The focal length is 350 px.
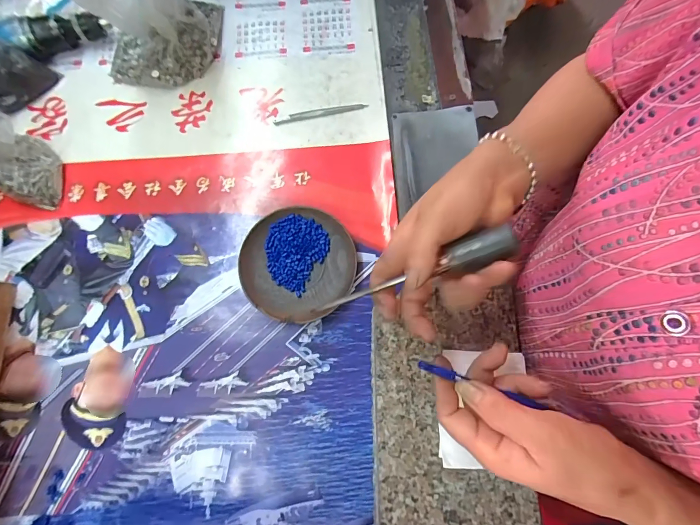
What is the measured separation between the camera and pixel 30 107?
40.0 cm

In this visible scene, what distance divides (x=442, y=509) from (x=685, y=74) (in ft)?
1.159

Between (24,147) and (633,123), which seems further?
(24,147)

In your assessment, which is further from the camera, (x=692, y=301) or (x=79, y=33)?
(x=79, y=33)

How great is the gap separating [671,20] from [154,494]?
552 millimetres

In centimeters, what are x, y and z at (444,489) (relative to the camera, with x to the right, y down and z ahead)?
(8.0, 19.2, 29.3)

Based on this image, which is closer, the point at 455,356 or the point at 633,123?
the point at 633,123

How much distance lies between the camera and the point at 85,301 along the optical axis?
1.160ft

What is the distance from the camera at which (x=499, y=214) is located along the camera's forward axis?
0.262m

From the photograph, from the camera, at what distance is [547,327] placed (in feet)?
1.009

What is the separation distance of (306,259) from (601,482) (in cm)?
27.6

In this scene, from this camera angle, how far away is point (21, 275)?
14.11 inches

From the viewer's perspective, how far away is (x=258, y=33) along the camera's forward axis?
42.5 cm

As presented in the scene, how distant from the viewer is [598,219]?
9.63 inches

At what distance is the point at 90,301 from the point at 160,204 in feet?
0.397

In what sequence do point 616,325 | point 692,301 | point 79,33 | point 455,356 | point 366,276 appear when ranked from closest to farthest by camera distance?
point 692,301, point 616,325, point 455,356, point 366,276, point 79,33

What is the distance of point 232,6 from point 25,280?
1.299 ft

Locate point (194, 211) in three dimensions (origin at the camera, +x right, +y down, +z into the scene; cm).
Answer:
(-16.8, -5.5, 37.4)

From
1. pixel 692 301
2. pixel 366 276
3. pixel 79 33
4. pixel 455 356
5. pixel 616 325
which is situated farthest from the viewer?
pixel 79 33

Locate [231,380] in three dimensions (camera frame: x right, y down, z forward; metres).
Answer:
(-0.116, 0.115, 0.337)

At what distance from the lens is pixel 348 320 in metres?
0.346

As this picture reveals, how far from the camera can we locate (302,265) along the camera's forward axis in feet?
1.151

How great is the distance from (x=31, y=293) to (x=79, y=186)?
0.400 feet
